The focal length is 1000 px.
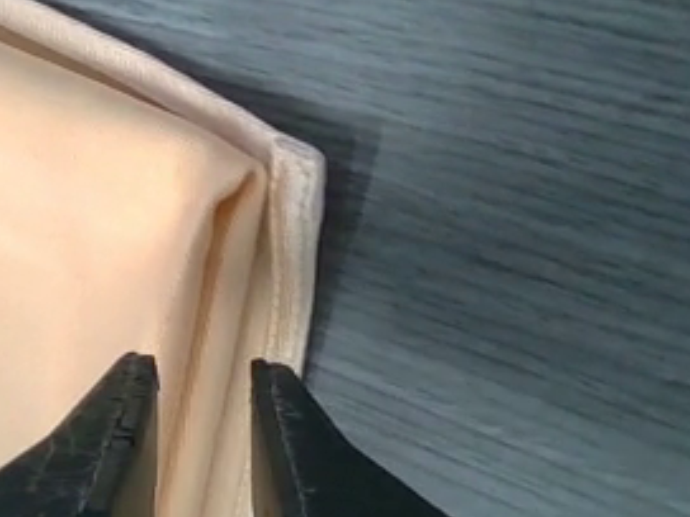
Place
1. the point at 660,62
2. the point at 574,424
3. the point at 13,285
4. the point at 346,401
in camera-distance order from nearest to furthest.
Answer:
1. the point at 660,62
2. the point at 574,424
3. the point at 346,401
4. the point at 13,285

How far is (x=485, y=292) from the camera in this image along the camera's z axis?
0.150 meters

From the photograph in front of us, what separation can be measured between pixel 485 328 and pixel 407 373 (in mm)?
17

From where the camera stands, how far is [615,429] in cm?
14.7

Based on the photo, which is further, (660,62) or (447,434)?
(447,434)

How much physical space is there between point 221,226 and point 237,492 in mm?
58

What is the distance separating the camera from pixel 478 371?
0.510 feet

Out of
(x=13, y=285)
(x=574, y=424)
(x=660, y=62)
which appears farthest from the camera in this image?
(x=13, y=285)

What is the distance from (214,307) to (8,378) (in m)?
0.070

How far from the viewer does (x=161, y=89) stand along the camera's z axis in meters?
0.163

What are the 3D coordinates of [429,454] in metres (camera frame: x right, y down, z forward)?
(0.013, 0.032, 0.166)

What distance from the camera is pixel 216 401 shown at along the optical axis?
0.597 feet

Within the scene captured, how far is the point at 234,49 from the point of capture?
156 mm

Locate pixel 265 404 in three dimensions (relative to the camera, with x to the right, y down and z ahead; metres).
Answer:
(-0.010, 0.018, 0.121)

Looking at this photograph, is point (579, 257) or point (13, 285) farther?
point (13, 285)

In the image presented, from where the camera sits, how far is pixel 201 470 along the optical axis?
191 millimetres

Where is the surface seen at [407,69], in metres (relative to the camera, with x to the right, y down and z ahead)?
(0.008, -0.027, 0.143)

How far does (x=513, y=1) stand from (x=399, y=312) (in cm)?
5.1

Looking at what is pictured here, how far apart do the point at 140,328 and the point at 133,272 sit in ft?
0.038

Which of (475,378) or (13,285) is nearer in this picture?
(475,378)

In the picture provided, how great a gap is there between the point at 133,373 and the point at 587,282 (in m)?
0.063

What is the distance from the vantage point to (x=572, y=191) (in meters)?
0.138

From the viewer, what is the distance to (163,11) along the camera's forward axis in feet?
0.524
